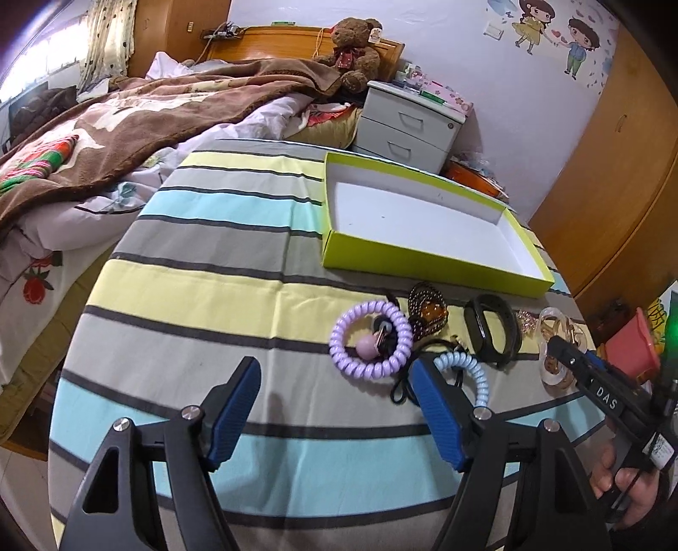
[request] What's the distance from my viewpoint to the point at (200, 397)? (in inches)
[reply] The point at (200, 397) sits about 4.7 in away.
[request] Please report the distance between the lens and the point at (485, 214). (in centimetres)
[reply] Estimated at 32.7 cm.
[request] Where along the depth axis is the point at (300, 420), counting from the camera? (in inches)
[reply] 5.0 in, roughly.
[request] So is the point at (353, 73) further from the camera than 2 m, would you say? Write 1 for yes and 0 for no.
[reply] 0
